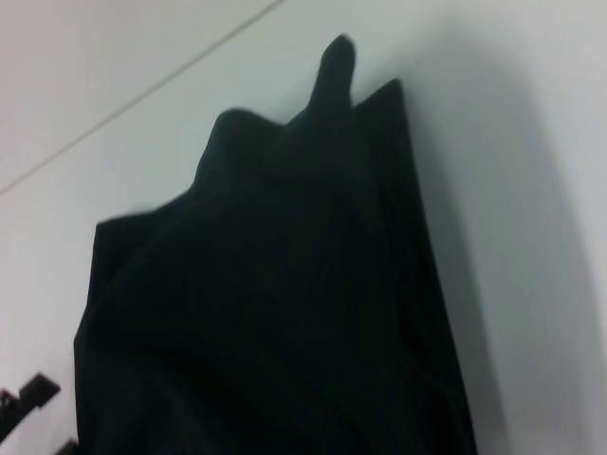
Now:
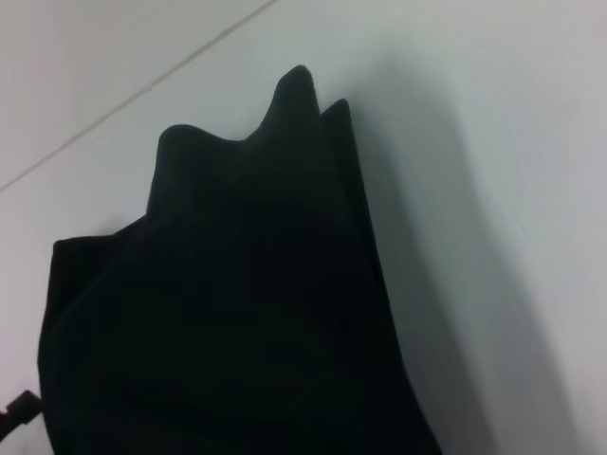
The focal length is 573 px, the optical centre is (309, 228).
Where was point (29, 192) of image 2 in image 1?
[60, 183]
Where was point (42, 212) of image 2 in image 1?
[74, 203]
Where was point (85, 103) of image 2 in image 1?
[117, 92]
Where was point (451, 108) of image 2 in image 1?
[520, 100]
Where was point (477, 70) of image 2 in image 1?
[548, 60]
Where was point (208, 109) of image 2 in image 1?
[249, 99]
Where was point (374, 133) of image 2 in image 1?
[432, 125]
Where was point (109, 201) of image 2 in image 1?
[145, 193]
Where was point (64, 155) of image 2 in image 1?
[96, 146]
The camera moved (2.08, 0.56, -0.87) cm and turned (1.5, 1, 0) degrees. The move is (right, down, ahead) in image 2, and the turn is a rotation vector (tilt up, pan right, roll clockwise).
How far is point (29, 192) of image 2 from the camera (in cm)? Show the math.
Same point in image 1: (60, 183)
Lens distortion: small
Without the rotation = (60, 183) rotated by (-1.5, -1, 0) degrees = (48, 198)
Parallax in x = 48 - 29 = 19 px
Pixels from centre = 48 - 309 = -261 px
Depth = (focal length * move right - pixels from centre * move ahead) / parallax = (573 * 2.08 - (-261) * (-0.87)) / 19 = (1191.84 - 227.07) / 19 = 964.77 / 19 = 50.8 cm
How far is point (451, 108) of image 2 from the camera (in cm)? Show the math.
Same point in image 1: (520, 100)
Lens distortion: small
Without the rotation = (520, 100) rotated by (-1.5, -1, 0) degrees = (508, 116)
Parallax in x = 508 - 451 = 57 px
Pixels from centre = 508 - 309 = 199 px
Depth = (focal length * move right - pixels from centre * move ahead) / parallax = (573 * 2.08 - 199 * (-0.87)) / 57 = (1191.84 - (-173.13)) / 57 = 1364.97 / 57 = 23.9 cm
